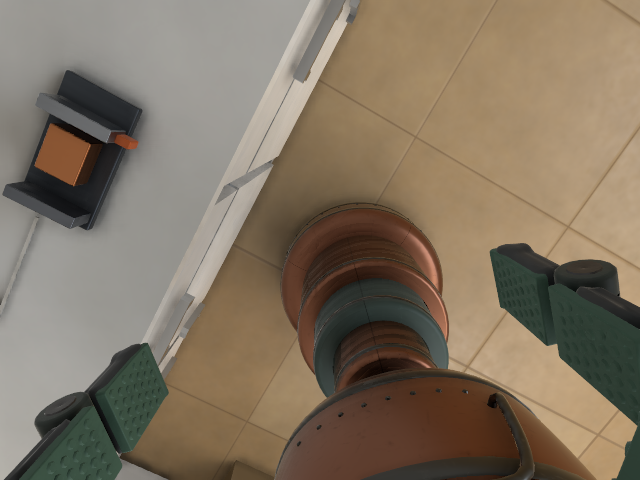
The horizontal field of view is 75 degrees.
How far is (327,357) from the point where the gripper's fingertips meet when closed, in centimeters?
76.0

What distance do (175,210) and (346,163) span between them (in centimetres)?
93.9

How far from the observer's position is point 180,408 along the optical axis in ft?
5.34

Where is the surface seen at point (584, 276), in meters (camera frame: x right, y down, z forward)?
(0.074, 0.010, 0.118)

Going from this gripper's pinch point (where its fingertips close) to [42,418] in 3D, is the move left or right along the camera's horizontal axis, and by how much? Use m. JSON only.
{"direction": "left", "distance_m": 0.086}

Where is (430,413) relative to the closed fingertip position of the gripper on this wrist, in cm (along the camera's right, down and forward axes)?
(11.6, 15.1, 27.8)

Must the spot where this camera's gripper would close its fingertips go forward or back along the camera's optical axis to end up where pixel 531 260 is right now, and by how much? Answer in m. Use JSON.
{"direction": "back", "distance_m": 0.029}

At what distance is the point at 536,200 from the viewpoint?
1.43m

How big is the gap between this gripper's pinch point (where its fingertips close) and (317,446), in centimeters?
35.7

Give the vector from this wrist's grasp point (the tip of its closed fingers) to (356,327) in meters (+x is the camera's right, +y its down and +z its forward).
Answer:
(0.076, 0.150, 0.710)

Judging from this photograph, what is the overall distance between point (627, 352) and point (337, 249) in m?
1.08

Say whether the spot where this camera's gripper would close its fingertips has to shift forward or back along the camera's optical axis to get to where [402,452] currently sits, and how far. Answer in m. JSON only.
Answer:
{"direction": "forward", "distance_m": 0.229}

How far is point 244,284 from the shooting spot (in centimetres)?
150.2

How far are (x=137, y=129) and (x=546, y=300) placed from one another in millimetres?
491

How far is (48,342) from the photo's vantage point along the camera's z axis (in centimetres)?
56.8

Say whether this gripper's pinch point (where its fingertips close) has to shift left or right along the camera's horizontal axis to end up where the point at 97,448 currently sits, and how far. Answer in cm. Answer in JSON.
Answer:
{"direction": "left", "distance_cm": 6.8}

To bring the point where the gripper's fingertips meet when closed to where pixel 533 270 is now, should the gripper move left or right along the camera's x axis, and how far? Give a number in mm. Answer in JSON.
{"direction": "right", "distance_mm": 66}

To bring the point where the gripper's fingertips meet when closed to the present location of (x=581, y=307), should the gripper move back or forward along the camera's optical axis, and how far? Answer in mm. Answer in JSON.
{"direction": "back", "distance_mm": 61}

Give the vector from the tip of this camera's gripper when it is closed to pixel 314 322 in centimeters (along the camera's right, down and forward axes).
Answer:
(-1.4, 16.9, 86.2)

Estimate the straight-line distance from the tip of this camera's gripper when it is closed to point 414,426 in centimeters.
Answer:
32.0
